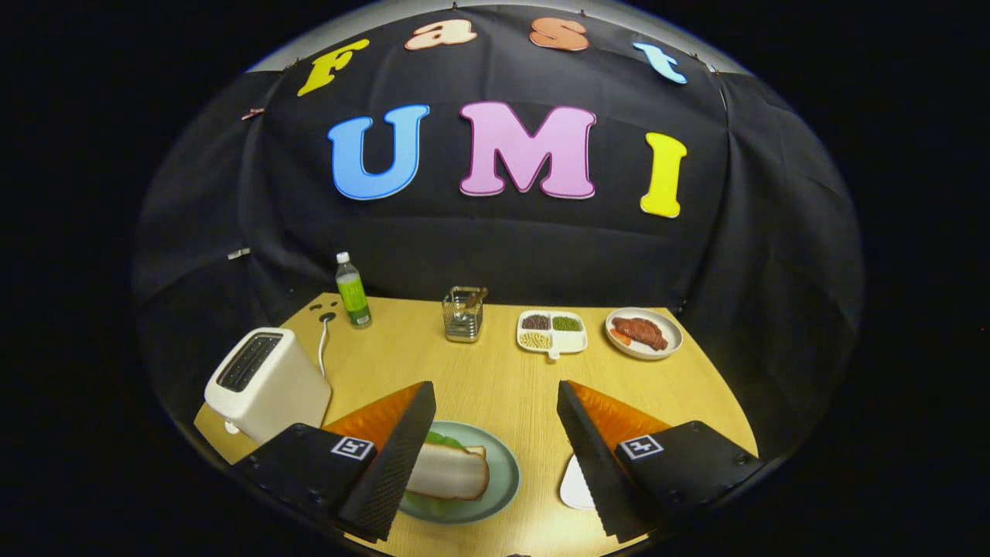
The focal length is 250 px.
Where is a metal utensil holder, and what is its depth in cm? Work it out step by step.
Pixel: (463, 315)
Edge pixels: (443, 312), (482, 316)
Size in the image = sqrt((482 - 443)^2 + (316 - 312)^2) = 39 px
Actual size: about 8.5 cm
Distance = focal length * actual size / size in the image = 250 * 8.5 / 39 = 54.5 cm
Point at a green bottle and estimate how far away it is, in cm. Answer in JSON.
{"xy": [353, 292], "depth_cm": 53.1}
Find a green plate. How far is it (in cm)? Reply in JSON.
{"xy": [503, 472], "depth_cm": 25.3}
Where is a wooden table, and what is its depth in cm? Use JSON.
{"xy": [495, 379], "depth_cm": 44.5}
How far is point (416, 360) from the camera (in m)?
0.481
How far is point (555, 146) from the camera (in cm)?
53.3
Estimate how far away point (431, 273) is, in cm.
71.4
